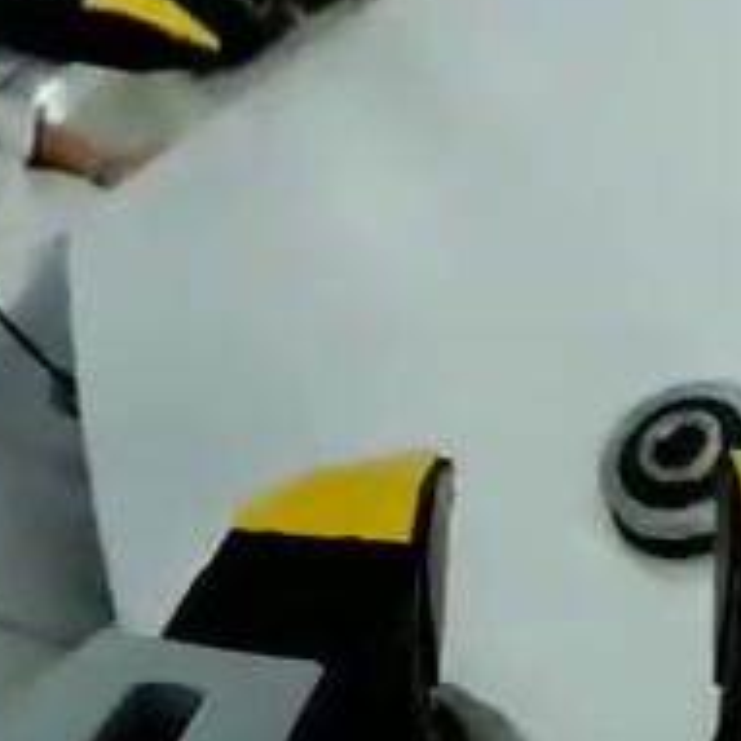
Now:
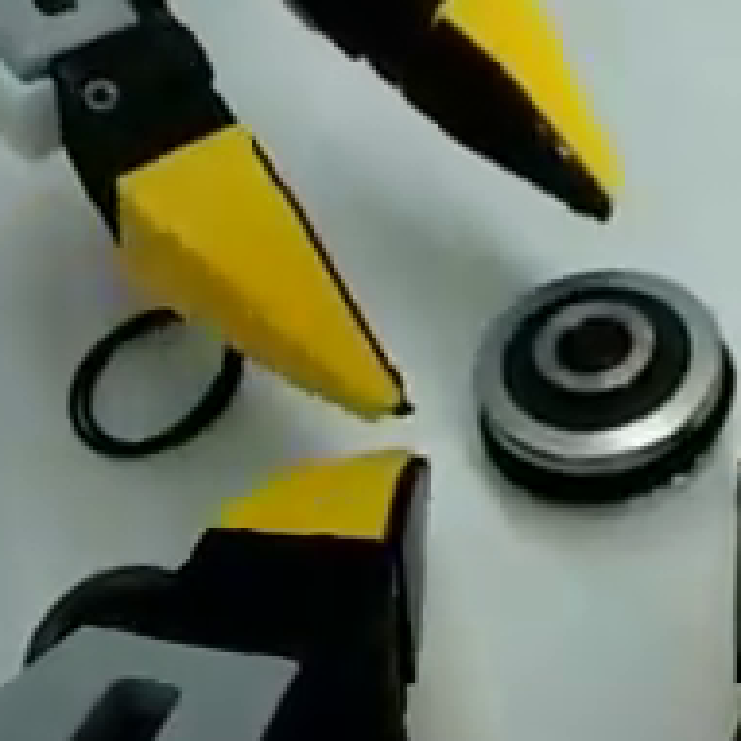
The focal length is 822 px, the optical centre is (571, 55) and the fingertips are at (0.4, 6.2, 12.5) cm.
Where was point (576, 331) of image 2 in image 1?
[666, 439]
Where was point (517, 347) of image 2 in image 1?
[627, 458]
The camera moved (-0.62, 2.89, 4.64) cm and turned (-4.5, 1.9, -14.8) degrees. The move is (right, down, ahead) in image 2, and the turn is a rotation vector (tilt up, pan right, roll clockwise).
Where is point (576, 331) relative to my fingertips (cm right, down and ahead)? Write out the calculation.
Same point in image 1: (666, 439)
Lens distortion: too large to triangulate
Depth by eye ≈ 13.2 cm
Right of the camera ≈ 0.1 cm
Down from the camera ≈ 4.6 cm
From the fingertips = (right, down, depth) − fingertips = (0.1, 4.6, 13.2) − (0.4, 6.2, 12.5) = (-0.3, -1.6, 0.7) cm
Between the fingers? maybe
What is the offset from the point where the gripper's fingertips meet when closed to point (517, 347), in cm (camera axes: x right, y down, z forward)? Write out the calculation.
Same point in image 1: (627, 458)
Lens distortion: too large to triangulate
Depth by eye ≈ 13.3 cm
Right of the camera ≈ -0.9 cm
Down from the camera ≈ 4.9 cm
From the fingertips = (right, down, depth) − fingertips = (-0.9, 4.9, 13.3) − (0.4, 6.2, 12.5) = (-1.3, -1.3, 0.8) cm
Between the fingers? maybe
